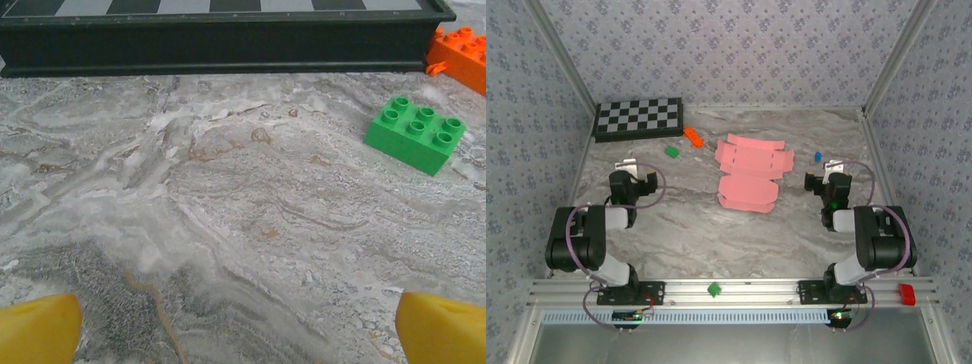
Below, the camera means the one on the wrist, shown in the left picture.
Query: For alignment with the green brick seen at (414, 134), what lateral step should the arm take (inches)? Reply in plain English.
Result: The lateral shift required before the jaws line up with the green brick seen at (414, 134) is 4.2 inches to the right.
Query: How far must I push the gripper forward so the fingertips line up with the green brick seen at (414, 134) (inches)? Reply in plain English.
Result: The remaining forward travel before the fingers are even with the green brick seen at (414, 134) is 4.7 inches.
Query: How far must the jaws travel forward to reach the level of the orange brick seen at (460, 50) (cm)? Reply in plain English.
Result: The remaining forward travel before the fingers are even with the orange brick seen at (460, 50) is 19.8 centimetres.
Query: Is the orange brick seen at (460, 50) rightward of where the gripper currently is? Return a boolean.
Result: true
